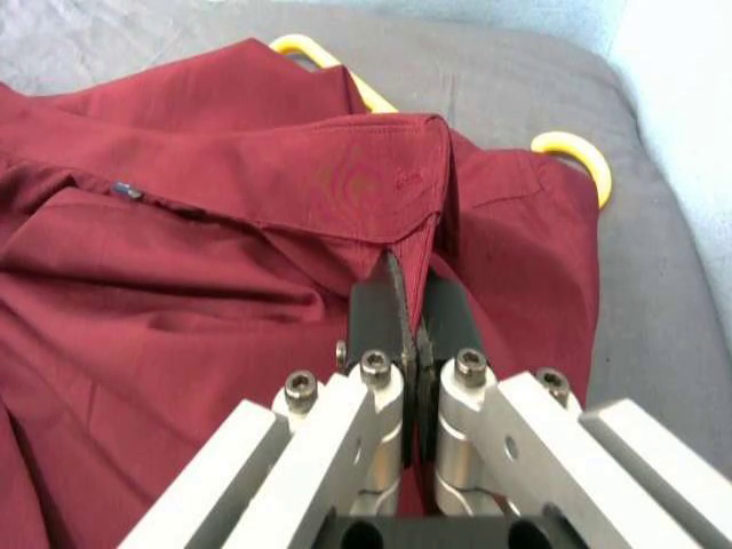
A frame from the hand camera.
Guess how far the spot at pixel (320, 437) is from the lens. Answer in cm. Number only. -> 7.0
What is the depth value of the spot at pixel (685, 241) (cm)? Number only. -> 23.4
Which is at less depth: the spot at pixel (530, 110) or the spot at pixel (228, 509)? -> spot at pixel (228, 509)
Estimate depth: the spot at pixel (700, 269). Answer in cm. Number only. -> 22.4
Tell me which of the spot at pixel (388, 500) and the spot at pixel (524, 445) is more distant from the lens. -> spot at pixel (388, 500)
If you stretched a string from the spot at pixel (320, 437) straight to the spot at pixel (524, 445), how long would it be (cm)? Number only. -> 3.9
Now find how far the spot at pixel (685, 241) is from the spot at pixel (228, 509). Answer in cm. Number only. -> 29.0
